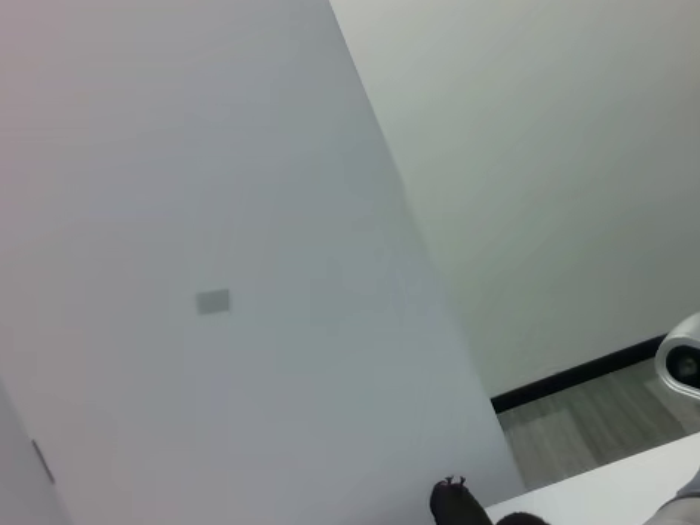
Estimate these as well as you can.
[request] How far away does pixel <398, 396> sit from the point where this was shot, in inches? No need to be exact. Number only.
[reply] 34
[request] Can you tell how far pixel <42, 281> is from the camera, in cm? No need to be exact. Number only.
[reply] 83
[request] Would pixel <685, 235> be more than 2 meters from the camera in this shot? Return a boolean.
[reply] true
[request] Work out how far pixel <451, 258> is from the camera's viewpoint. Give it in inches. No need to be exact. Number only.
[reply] 97
